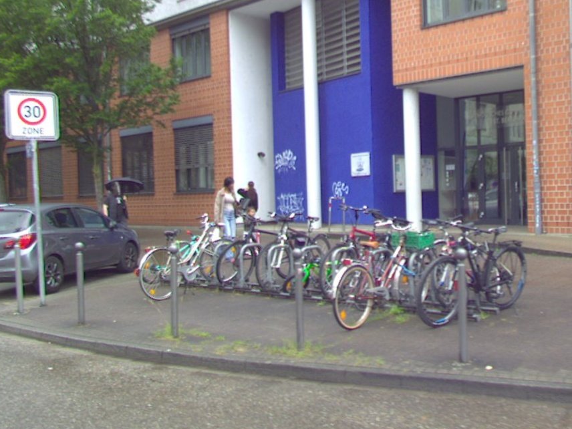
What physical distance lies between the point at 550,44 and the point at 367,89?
216 inches

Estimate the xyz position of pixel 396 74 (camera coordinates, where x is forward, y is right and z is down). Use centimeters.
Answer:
(1658, 281, -345)

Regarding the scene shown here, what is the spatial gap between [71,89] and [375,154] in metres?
8.40

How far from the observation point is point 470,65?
15.0 metres

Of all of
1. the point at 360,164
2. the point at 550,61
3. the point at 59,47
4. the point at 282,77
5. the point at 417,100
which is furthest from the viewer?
the point at 282,77

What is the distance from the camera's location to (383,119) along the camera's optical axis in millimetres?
18009

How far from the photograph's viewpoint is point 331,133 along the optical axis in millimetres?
19326

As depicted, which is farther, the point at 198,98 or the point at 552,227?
the point at 198,98

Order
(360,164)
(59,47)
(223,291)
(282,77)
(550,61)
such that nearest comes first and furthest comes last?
(223,291) → (550,61) → (360,164) → (59,47) → (282,77)

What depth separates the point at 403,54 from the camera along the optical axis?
53.8ft

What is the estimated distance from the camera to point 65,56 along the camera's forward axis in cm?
1858

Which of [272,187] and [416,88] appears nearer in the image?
[416,88]

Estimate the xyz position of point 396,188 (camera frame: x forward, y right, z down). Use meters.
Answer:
(18.11, 3.07, -0.69)

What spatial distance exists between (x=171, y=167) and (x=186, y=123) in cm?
174

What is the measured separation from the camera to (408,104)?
16601 millimetres

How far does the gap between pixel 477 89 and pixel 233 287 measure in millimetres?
10552

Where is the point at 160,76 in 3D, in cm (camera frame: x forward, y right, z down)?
(1965, -356, -389)

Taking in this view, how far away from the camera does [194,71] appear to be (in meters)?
23.2

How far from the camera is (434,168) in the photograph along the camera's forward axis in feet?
62.2

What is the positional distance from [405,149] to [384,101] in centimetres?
195

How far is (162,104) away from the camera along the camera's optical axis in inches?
960

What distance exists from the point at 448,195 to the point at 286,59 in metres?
6.90

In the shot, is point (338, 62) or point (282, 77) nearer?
point (338, 62)
